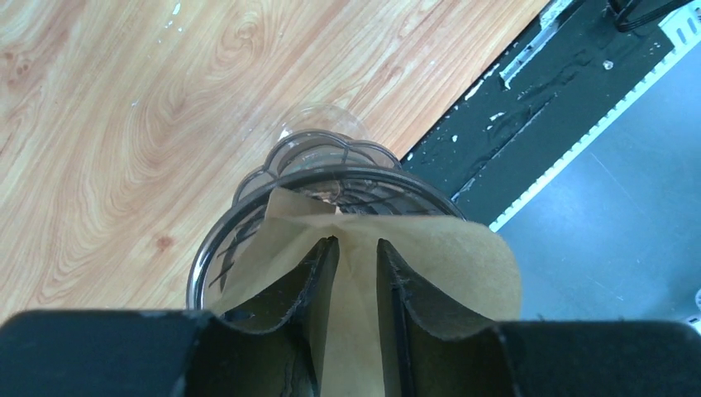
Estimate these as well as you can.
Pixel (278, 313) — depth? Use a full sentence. From the viewpoint of this photo, pixel (278, 313) is 7.4cm away.
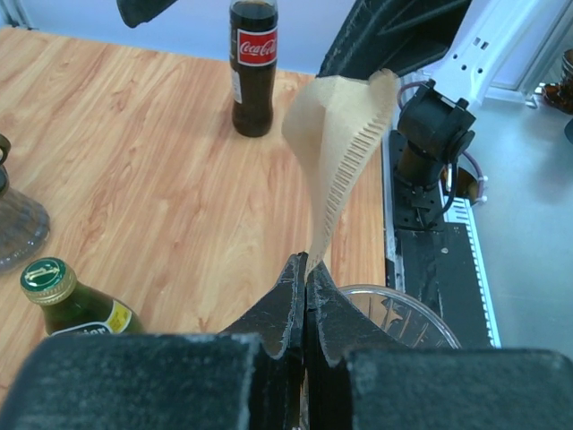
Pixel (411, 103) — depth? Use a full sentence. From the viewpoint of this photo, pixel (411, 103) is 47.3cm away.
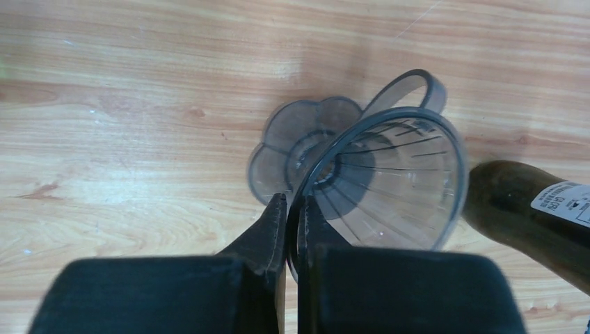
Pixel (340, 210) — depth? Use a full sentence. From the viewpoint of this photo, pixel (340, 210) is 18.6cm away.
